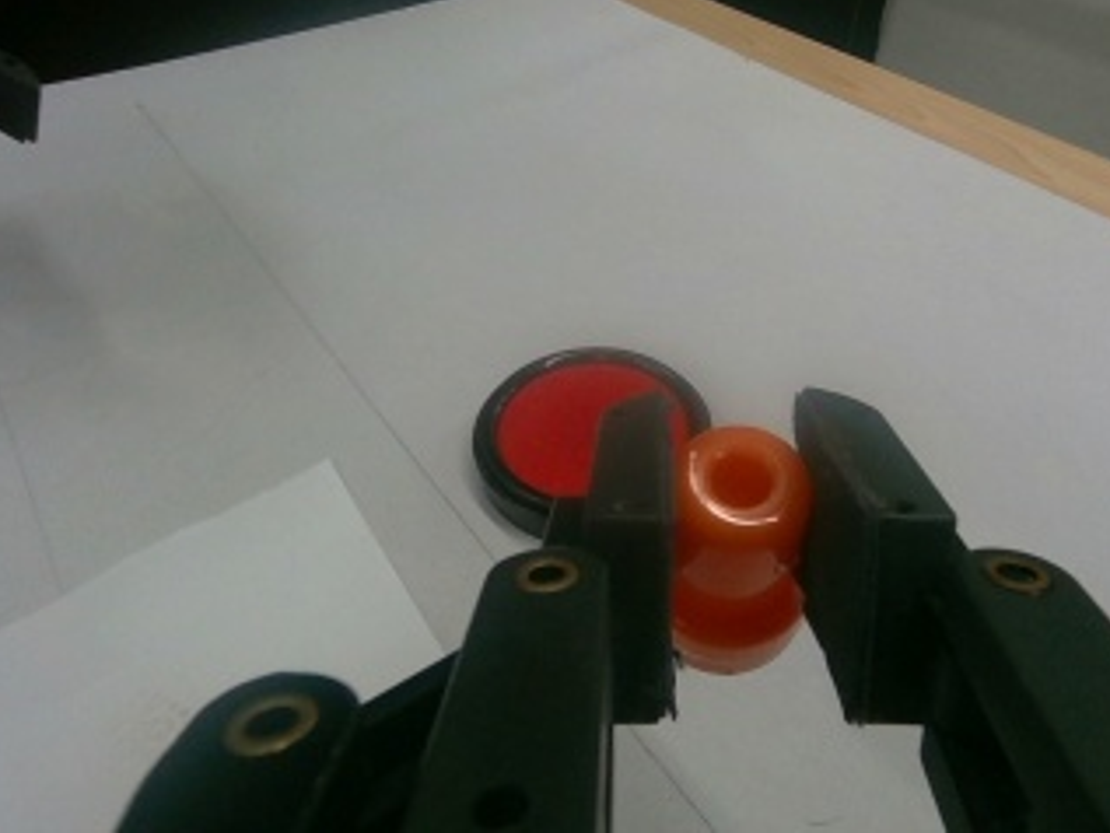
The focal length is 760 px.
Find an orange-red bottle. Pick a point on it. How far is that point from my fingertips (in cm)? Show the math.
Where the fingertips would meet: pixel (727, 456), depth ≈ 11.2 cm
Orange-red bottle: pixel (744, 474), depth ≈ 9.6 cm
Forward = object depth − fingertip depth = 9.6 − 11.2 = -1.6 cm
Right of the fingertips ≈ 0.1 cm
Down from the fingertips ≈ 0.1 cm
Total distance = √(forward² + right² + down²) = √((-1.6)² + 0.1² + 0.1²) = 1.6 cm
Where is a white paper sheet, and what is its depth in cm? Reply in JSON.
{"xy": [264, 596], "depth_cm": 19.6}
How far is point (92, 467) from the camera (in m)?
0.224
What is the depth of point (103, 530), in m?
0.209
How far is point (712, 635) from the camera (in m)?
0.095
